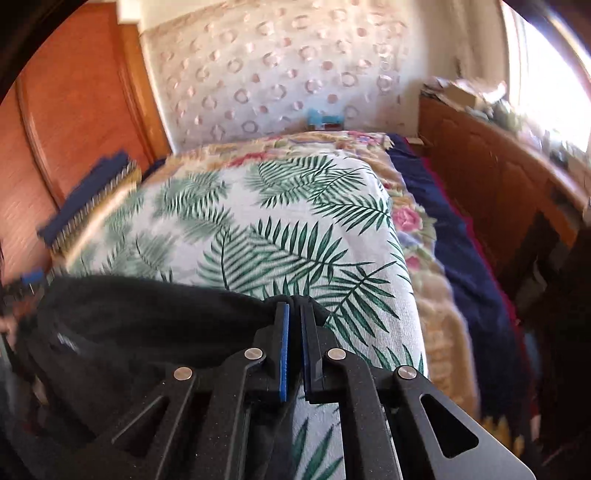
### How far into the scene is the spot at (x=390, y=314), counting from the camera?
6.6 inches

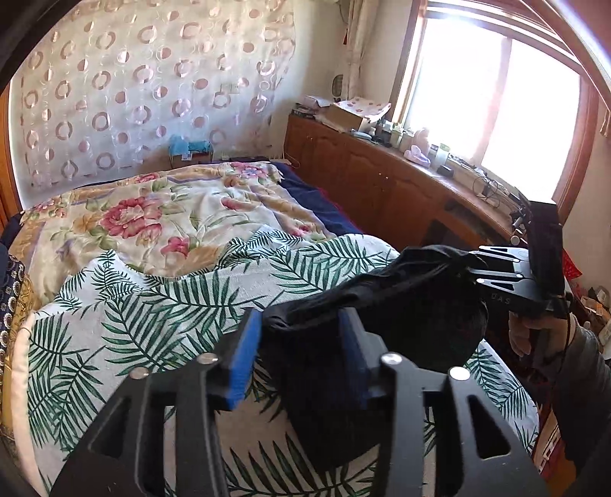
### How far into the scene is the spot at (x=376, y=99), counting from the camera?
56.9 inches

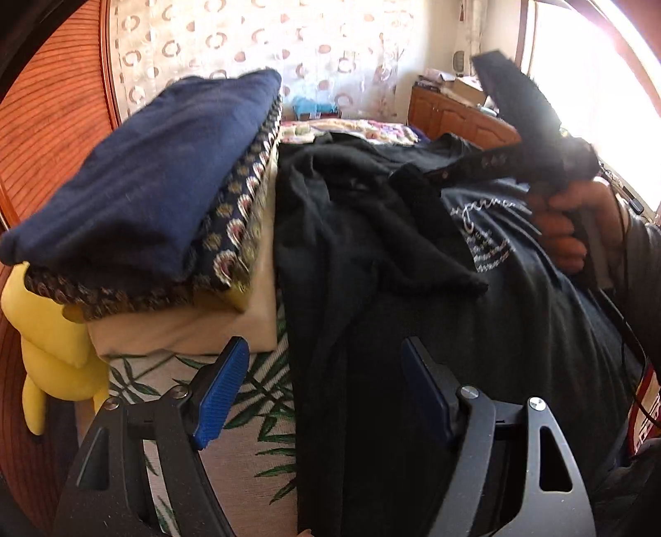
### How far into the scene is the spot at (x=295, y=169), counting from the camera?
7.8 inches

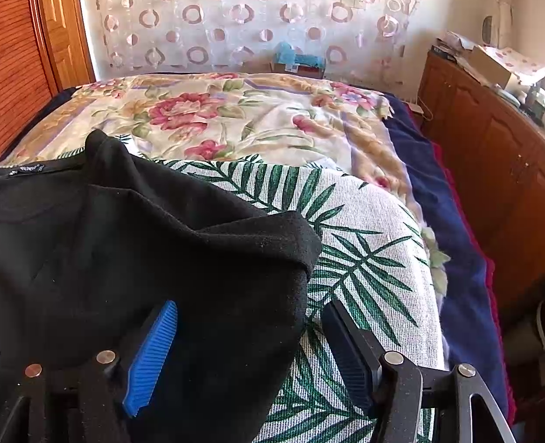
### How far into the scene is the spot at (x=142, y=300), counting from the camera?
4.6 inches

